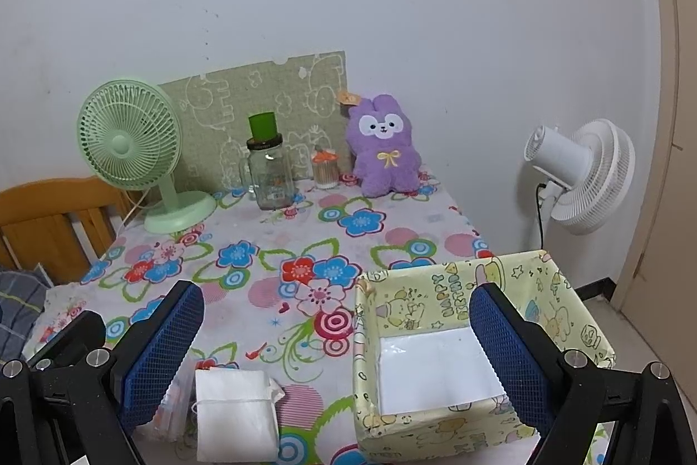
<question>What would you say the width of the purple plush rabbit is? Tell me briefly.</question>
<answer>Maybe 0.12 meters.</answer>
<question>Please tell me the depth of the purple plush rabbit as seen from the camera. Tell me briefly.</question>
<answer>0.67 meters.</answer>
